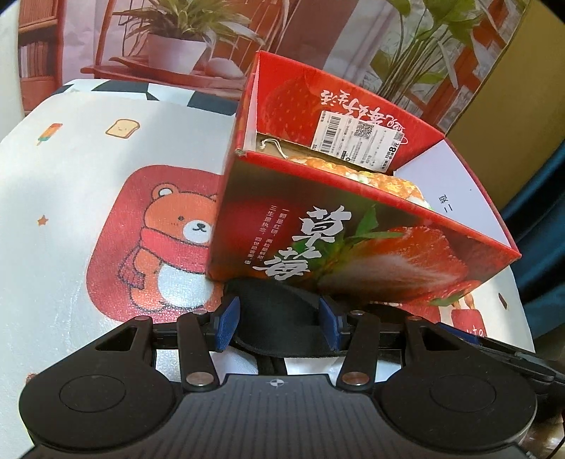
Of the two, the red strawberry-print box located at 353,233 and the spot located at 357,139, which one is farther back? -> The spot located at 357,139
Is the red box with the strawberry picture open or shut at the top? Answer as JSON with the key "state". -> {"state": "open"}
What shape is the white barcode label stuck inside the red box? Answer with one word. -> Rectangular
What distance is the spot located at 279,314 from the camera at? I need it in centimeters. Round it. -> 18cm
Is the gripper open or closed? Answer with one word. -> Open
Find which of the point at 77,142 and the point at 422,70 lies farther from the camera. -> The point at 422,70
